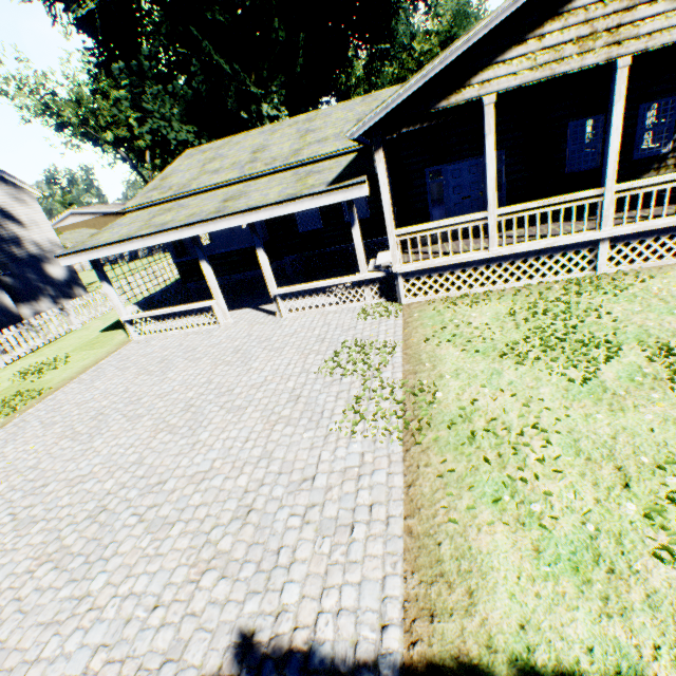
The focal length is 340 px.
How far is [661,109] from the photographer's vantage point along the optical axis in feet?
55.8

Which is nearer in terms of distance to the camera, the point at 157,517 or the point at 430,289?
the point at 157,517

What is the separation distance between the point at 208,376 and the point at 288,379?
2403 millimetres

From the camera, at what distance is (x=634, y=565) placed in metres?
3.00

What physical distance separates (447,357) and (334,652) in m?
5.02

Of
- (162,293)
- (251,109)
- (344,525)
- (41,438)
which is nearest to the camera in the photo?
(344,525)

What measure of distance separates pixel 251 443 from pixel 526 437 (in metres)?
4.23

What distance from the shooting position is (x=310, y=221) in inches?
941

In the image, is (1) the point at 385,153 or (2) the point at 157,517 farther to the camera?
(1) the point at 385,153

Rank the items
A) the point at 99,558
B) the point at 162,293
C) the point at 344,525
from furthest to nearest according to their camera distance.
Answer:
the point at 162,293 > the point at 99,558 > the point at 344,525

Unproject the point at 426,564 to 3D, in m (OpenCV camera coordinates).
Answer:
(0.90, 2.31, 3.45)

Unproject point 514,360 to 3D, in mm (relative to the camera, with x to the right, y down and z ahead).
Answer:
(3233, 415, 6176)

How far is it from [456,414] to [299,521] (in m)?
2.79

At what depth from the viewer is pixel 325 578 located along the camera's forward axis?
11.7ft

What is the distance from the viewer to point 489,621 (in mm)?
2932

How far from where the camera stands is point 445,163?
1135 centimetres

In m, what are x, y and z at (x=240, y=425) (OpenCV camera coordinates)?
(-1.83, 1.63, 6.33)

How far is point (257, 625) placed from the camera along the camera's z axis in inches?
130

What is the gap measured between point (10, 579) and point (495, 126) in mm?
14905

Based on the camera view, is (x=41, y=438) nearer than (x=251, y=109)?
Yes

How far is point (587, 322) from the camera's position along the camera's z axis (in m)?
6.78

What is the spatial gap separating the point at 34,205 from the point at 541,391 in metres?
28.8

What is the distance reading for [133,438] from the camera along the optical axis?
22.1 feet
